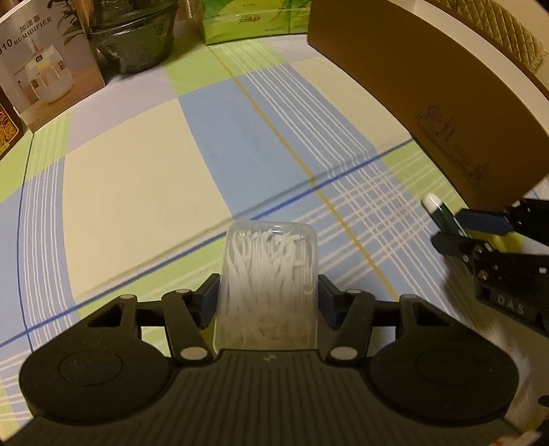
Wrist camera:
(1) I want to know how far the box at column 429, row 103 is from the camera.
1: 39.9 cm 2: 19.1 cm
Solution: 2
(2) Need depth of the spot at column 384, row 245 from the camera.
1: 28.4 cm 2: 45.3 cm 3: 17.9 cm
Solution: 3
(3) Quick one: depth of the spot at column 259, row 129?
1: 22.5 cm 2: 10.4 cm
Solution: 1
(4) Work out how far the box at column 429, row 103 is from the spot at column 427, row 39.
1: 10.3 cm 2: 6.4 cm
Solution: 2
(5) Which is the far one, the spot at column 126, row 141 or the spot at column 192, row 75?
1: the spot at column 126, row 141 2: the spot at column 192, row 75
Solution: 2
